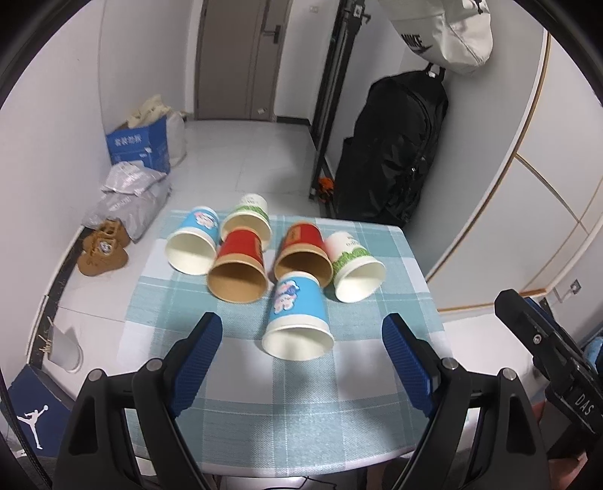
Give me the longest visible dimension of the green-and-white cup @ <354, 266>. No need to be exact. Roughly 90 mm.
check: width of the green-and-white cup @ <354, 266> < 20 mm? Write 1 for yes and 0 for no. 0
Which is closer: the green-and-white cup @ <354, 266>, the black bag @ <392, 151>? The green-and-white cup, by the look of it.
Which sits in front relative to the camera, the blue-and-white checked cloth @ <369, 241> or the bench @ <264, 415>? It looks like the bench is nearer.
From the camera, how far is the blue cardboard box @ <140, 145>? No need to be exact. Around 838 mm.
